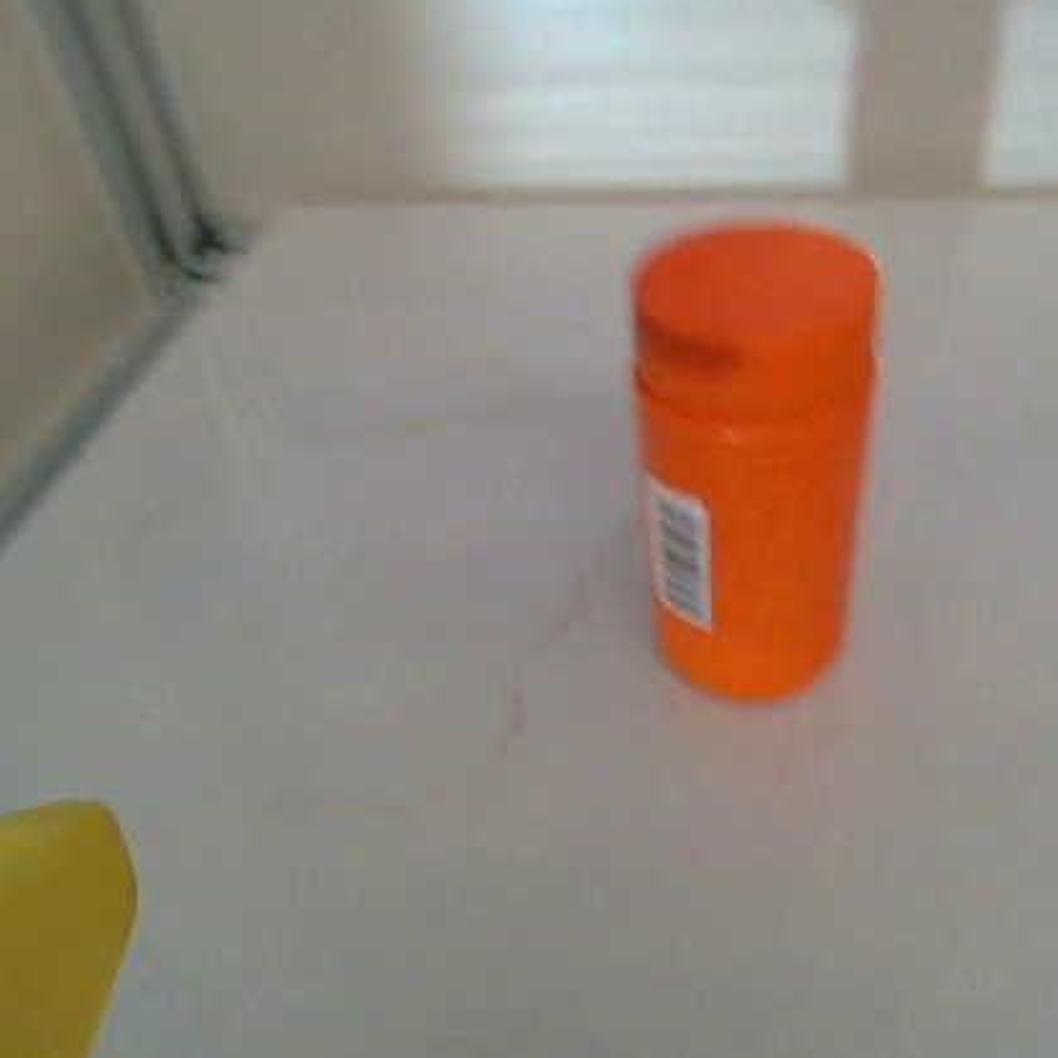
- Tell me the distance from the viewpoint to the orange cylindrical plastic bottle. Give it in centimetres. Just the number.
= 19.0
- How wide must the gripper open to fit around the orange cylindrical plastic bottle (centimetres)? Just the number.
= 4.7
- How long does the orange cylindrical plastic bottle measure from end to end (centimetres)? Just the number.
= 11.5
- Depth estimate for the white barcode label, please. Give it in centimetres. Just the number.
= 22.2
